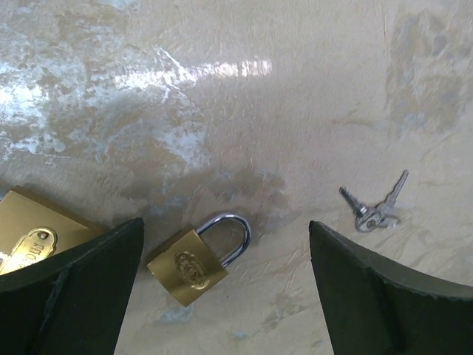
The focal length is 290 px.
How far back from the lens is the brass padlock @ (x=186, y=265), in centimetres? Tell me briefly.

Roughly 15.6 cm from the viewpoint.

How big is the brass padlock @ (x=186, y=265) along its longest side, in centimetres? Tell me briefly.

Looks like 5.8 cm.

